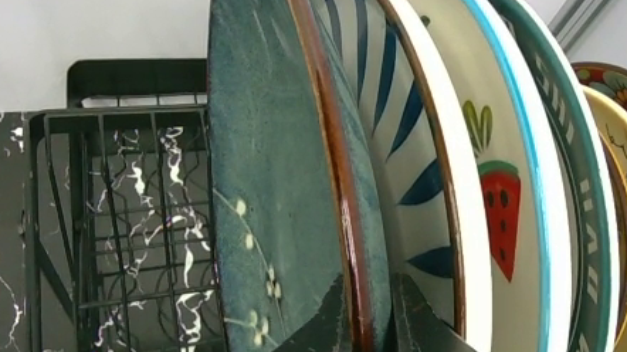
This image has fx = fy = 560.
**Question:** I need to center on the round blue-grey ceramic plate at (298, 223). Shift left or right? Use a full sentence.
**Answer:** In this image, the round blue-grey ceramic plate at (298, 223) sits on the gripper's left.

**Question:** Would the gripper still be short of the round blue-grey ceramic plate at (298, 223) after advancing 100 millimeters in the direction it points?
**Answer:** No

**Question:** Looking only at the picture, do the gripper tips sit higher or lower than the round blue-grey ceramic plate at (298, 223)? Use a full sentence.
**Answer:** The gripper tips are lower in the picture.

